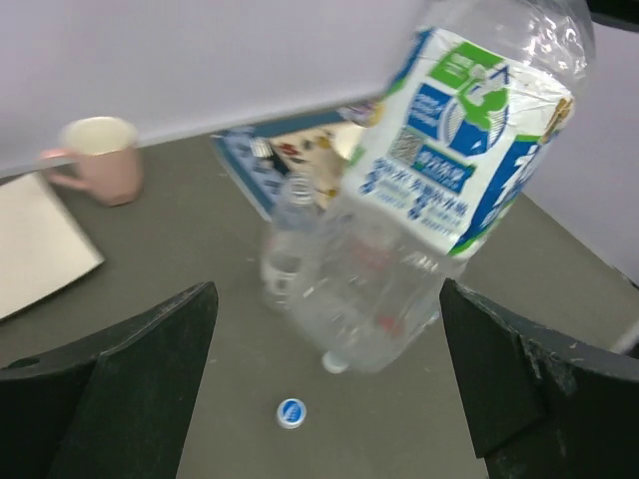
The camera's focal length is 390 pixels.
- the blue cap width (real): 3 cm
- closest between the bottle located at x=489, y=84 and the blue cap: the bottle
